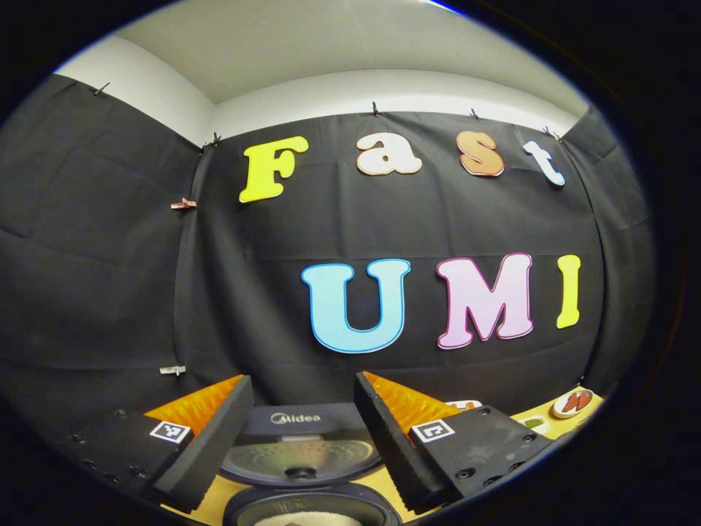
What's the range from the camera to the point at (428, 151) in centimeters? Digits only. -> 74.8
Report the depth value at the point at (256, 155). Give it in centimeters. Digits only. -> 87.4
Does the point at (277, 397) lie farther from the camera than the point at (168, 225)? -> no
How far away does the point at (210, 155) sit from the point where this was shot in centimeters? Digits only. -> 93.6
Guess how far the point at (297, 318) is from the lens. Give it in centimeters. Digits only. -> 68.0
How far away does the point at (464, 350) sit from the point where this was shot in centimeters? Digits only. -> 58.6
